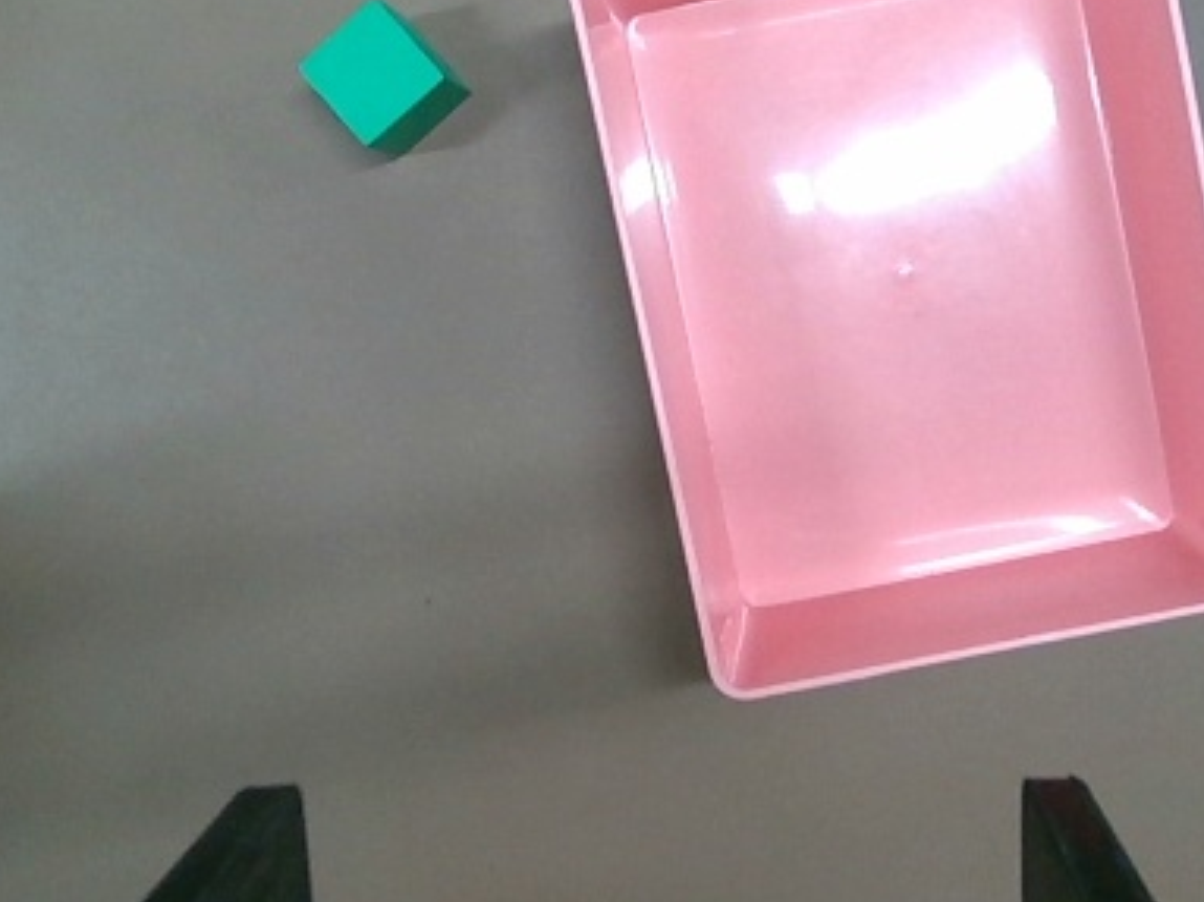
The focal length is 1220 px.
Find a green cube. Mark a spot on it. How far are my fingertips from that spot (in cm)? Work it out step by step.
Where the fingertips would meet: pixel (666, 799), depth ≈ 16.4 cm
Green cube: pixel (372, 70), depth ≈ 54.7 cm
Ahead = object depth - fingertip depth = 54.7 - 16.4 = 38.3 cm
Right of the fingertips ≈ -15.8 cm
Down from the fingertips ≈ -18.9 cm
Straight-line distance = √(ahead² + right² + down²) = √(38.3² + (-15.8)² + (-18.9)²) = 45.5 cm
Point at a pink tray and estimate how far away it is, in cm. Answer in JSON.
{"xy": [897, 102], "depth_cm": 58.7}
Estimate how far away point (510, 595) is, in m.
0.61
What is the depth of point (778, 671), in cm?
52.5
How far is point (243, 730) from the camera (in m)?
0.62
